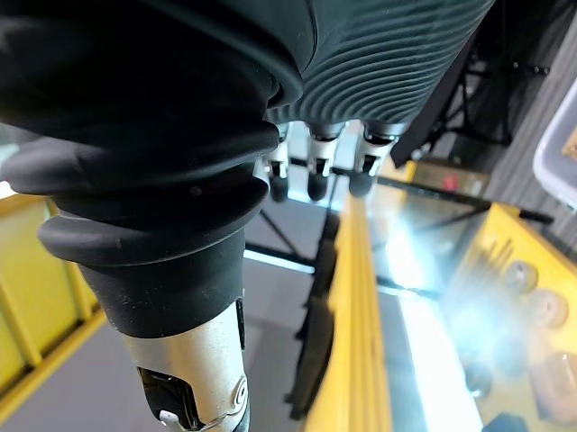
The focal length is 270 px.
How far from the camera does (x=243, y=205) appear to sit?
0.06 meters

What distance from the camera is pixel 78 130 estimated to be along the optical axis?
0.04 meters

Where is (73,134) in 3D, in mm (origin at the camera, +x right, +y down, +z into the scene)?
(-34, -15, 44)

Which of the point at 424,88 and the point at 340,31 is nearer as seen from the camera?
the point at 340,31

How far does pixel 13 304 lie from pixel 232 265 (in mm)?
588

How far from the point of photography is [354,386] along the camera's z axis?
33.7 centimetres

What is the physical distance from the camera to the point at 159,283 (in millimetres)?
60

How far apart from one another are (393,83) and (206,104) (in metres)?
0.07

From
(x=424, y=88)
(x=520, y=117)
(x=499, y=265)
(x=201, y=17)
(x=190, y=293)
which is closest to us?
(x=201, y=17)

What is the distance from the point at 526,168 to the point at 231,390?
137.5 cm

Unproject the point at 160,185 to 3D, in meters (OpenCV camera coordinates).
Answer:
(-0.023, -0.008, 0.051)

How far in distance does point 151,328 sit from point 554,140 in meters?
0.52

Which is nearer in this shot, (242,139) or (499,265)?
(242,139)

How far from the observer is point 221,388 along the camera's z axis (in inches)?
3.11

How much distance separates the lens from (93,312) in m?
0.61

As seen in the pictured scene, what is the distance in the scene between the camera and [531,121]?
1.07m

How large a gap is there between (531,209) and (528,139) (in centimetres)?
30.7

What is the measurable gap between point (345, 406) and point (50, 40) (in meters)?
0.38

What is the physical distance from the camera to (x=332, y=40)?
0.233ft

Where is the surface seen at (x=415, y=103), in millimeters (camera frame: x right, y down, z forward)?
(53, -49, 109)

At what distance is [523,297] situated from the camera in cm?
65.8

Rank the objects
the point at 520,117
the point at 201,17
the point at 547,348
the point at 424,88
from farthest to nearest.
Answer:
the point at 520,117, the point at 547,348, the point at 424,88, the point at 201,17
